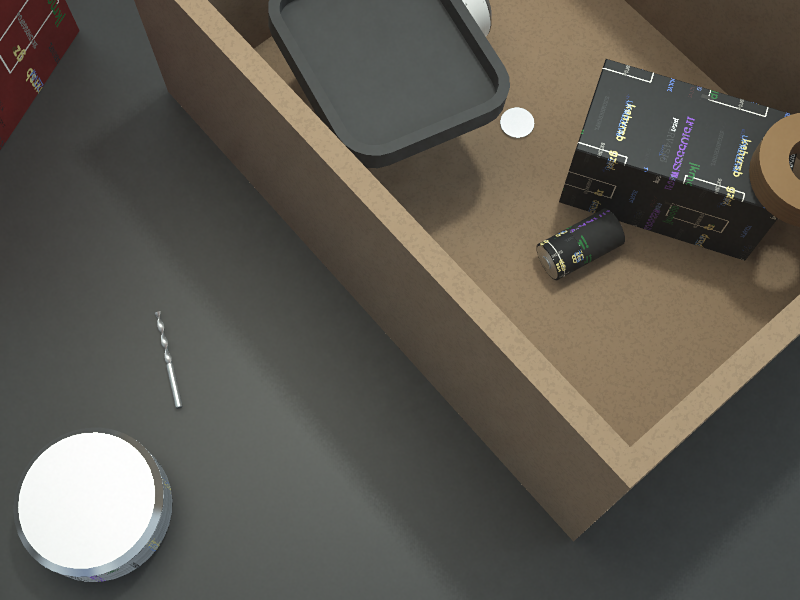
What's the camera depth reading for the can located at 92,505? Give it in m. ~0.627 metres
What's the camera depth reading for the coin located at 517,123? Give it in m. ~0.746 metres
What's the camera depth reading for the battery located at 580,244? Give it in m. ~0.690 metres
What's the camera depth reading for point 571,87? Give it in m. ~0.758 metres
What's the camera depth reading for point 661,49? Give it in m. ~0.768 metres
